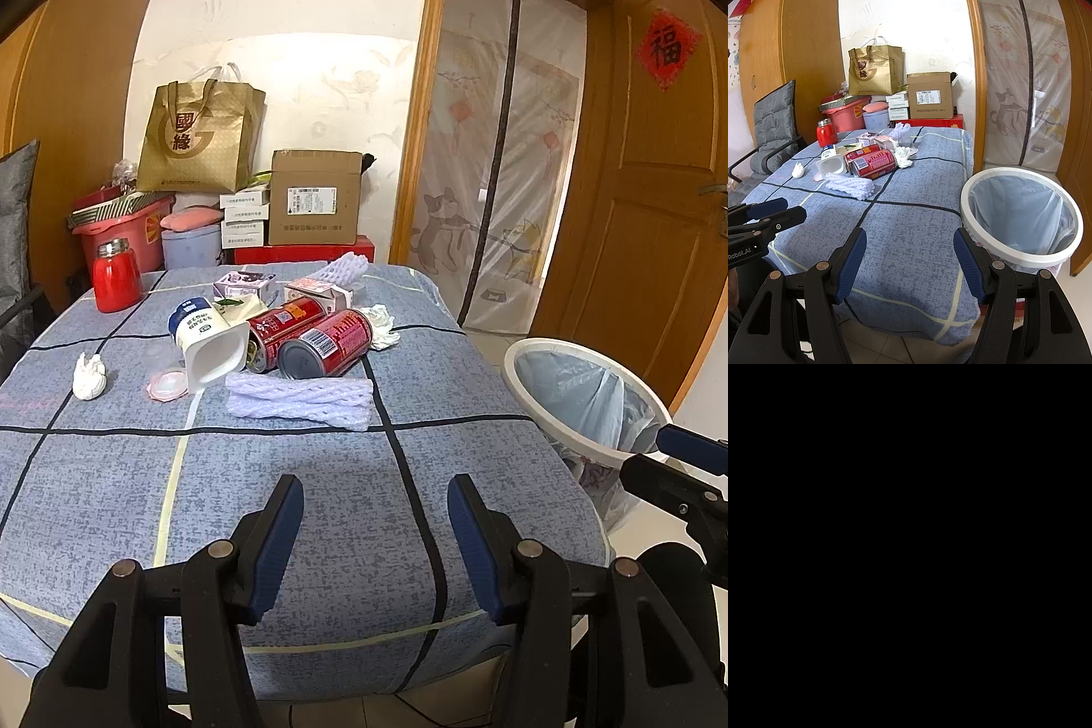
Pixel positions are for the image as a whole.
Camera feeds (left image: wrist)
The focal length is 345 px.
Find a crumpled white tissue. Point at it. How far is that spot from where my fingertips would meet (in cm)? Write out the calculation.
Where the fingertips would meet: at (377, 480), depth: about 13.1 cm
Crumpled white tissue: at (382, 331), depth: about 34.9 cm
Ahead = object depth - fingertip depth = 34.9 - 13.1 = 21.8 cm
Right of the fingertips: about 0.5 cm
Down from the fingertips: about -9.6 cm
Straight-line distance = sqrt(ahead^2 + right^2 + down^2) = sqrt(21.8^2 + 0.5^2 + (-9.6)^2) = 23.8 cm
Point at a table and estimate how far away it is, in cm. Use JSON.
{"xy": [102, 504], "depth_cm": 16.5}
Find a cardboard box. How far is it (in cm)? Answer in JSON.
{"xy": [315, 199], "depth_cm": 80.0}
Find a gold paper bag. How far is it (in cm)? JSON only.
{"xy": [195, 137], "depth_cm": 57.4}
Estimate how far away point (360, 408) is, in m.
0.255
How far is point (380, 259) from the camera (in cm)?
110.1
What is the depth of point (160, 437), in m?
0.224
